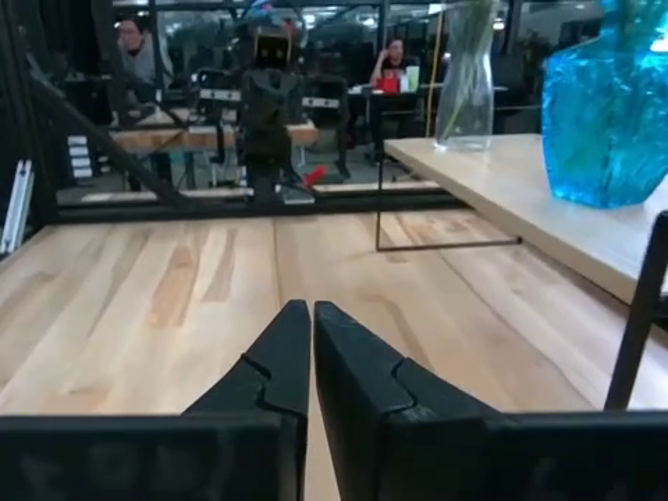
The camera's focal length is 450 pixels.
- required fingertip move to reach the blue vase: Right 0.190 m / up 0.055 m / forward 0.173 m.
